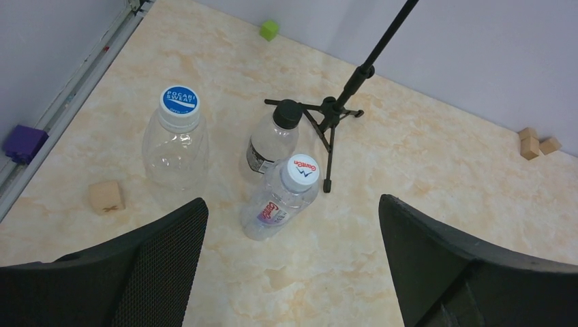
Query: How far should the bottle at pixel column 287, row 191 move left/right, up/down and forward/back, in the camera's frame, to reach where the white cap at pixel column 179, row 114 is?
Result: left: 79 millimeters, up: 62 millimeters and back: 55 millimeters
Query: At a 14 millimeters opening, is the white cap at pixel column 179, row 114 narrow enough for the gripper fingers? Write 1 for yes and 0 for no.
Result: 0
